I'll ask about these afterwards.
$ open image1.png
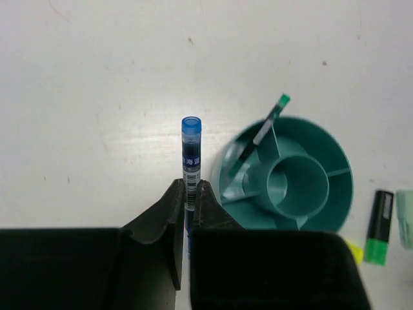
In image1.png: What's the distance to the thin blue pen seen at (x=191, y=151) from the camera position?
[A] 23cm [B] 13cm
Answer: [B]
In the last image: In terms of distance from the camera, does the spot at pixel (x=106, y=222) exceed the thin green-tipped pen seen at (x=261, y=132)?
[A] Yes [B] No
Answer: [A]
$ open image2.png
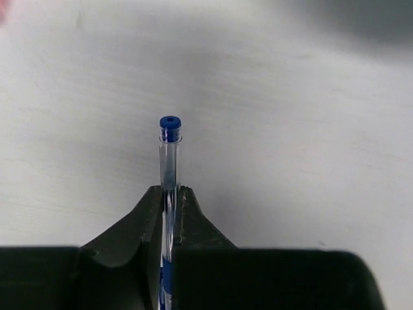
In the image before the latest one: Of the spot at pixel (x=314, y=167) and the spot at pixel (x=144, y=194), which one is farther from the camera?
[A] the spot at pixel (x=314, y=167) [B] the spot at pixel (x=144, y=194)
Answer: [B]
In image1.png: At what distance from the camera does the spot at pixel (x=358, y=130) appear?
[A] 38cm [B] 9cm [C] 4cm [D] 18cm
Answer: [A]
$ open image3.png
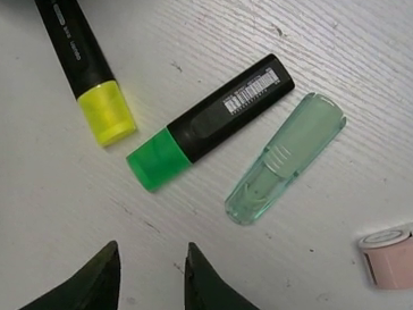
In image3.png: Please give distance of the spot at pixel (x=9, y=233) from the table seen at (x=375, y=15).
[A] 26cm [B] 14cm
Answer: [A]
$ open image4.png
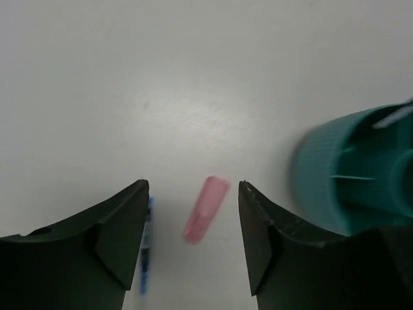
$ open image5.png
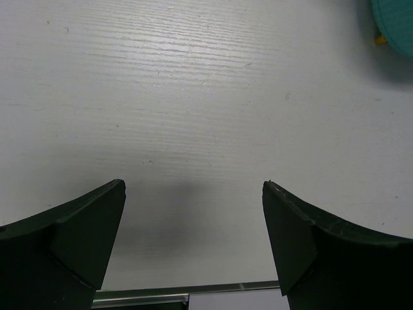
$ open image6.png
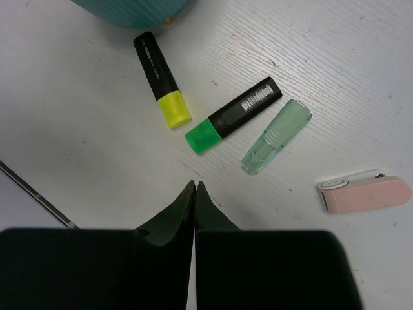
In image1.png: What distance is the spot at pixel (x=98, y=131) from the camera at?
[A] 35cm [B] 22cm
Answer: [A]
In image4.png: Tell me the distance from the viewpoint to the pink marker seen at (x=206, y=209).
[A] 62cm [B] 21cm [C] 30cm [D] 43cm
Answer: [C]
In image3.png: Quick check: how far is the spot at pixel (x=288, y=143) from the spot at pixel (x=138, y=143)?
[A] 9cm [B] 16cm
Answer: [A]
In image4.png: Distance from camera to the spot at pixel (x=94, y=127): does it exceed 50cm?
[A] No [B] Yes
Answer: [A]
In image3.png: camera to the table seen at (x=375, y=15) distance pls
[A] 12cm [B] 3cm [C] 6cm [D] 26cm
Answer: [D]
